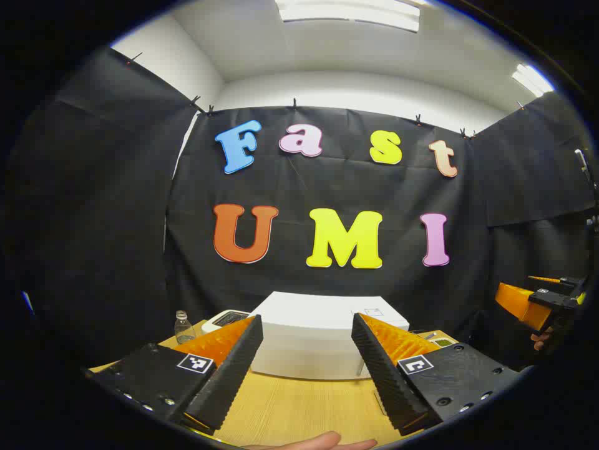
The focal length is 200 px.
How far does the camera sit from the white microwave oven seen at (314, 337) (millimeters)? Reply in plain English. The white microwave oven seen at (314, 337) lies at roughly 378 mm from the camera.
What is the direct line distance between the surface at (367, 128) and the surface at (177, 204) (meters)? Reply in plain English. From the surface at (367, 128) to the surface at (177, 204) it is 1.095 m.
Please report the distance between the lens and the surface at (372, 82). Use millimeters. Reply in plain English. In camera coordinates, the surface at (372, 82) has a depth of 1023 mm.
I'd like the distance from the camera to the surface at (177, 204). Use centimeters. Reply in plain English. In camera coordinates, the surface at (177, 204) has a depth of 82.6 cm.
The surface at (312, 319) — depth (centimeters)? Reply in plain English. From the lens, the surface at (312, 319) is about 41.5 cm away.
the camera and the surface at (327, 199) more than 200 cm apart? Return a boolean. false
